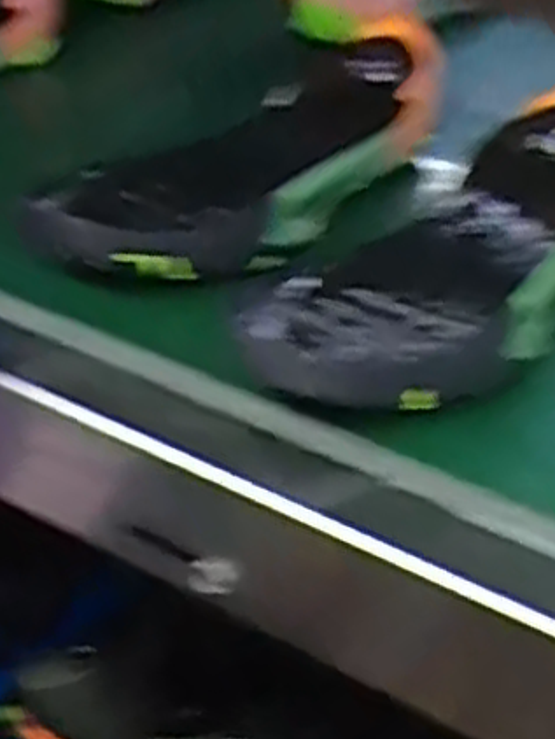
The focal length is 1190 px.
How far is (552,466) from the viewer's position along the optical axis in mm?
513

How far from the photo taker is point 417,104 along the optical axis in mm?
695

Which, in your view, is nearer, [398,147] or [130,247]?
[130,247]

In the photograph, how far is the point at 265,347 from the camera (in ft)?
1.705

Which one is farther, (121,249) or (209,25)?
(209,25)

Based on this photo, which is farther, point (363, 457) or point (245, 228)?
point (245, 228)

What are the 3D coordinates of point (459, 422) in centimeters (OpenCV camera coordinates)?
(7.9, 2.3, 51.5)

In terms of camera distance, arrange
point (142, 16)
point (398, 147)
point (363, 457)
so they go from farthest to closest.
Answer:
point (142, 16)
point (398, 147)
point (363, 457)

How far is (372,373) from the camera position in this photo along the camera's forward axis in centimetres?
51.8

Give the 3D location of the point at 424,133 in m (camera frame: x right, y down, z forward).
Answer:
(0.086, -0.135, 0.711)

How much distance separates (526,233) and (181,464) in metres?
0.226

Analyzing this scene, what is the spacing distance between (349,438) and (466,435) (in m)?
0.052

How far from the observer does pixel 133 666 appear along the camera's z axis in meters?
0.751

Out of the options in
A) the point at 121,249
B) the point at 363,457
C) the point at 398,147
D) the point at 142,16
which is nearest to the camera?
the point at 363,457

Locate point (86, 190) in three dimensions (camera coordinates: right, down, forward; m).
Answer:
(-0.099, -0.091, 0.641)

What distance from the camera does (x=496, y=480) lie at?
505 mm

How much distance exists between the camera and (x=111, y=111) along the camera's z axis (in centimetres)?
95.8

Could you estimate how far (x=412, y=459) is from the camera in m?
0.503

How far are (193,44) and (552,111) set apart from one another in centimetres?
43.0

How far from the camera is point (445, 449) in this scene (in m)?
0.507

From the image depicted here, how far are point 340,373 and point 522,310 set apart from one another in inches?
3.54

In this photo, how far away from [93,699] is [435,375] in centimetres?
36.6

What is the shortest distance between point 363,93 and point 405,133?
5.1 cm
